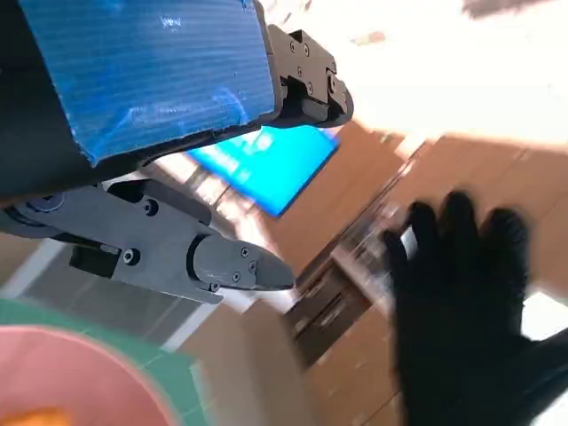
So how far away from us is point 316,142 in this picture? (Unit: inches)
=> The camera is 45.7 in from point 316,142.
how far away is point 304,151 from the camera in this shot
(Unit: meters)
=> The camera is 1.153 m from point 304,151.
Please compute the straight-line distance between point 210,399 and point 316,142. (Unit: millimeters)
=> Around 900 mm, point to point.
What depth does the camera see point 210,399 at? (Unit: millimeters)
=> That's 419 mm.
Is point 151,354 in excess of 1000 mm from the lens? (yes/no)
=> no
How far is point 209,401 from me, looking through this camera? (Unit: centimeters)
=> About 41.6 cm from the camera.
